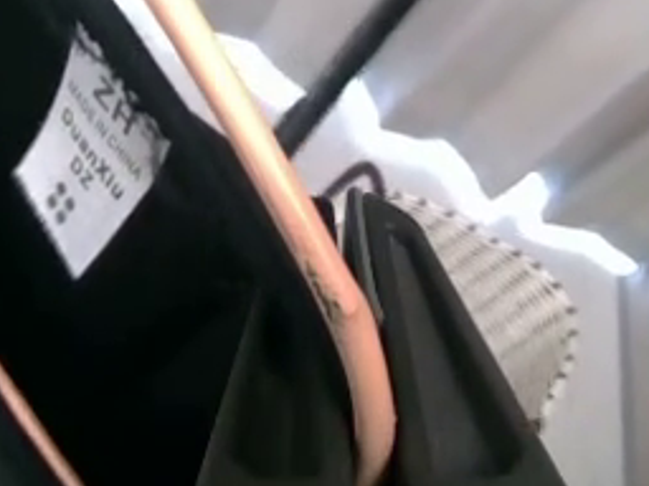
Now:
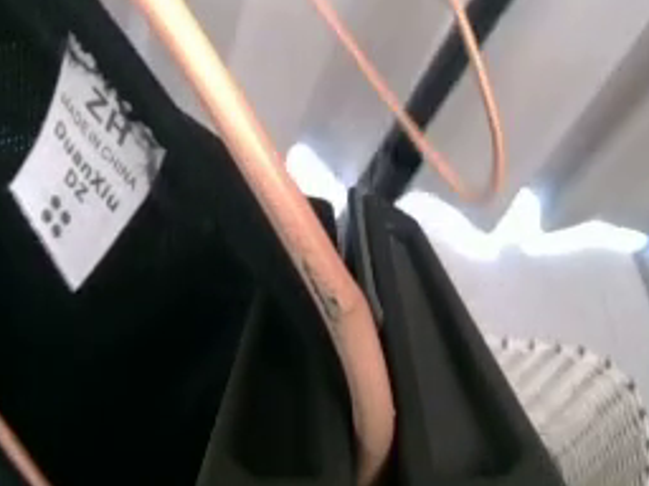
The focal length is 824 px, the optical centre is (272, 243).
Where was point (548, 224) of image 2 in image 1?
[550, 214]
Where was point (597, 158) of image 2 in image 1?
[614, 160]
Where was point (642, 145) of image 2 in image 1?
out of view
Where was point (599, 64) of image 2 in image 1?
[644, 57]
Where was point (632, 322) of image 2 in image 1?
[594, 332]
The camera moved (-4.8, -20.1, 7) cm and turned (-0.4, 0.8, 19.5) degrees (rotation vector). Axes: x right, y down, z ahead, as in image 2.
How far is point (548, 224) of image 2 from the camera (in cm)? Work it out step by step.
In image 1: (550, 214)
Lens distortion: small
With the camera's turn undone = (550, 214) rotated by (0.4, -0.8, -19.5) degrees = (511, 120)
Disparity in y = 120 - 224 = -104 px
Pixels from centre = 120 - 243 = -123 px
Depth = (focal length · move down - pixels from centre · move ahead) / disparity = (824 · (-20.1) - (-123) · 7) / (-104) = (-16562.4 - (-861)) / (-104) = -15701.4 / (-104) = 151.0 cm
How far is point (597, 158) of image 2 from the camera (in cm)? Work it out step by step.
In image 1: (614, 160)
Lens distortion: small
With the camera's turn undone = (614, 160) rotated by (0.4, -0.8, -19.5) degrees = (553, 48)
Disparity in y = 48 - 158 = -110 px
Pixels from centre = 48 - 243 = -195 px
Depth = (focal length · move down - pixels from centre · move ahead) / disparity = (824 · (-20.1) - (-195) · 7) / (-110) = (-16562.4 - (-1365)) / (-110) = -15197.4 / (-110) = 138.2 cm
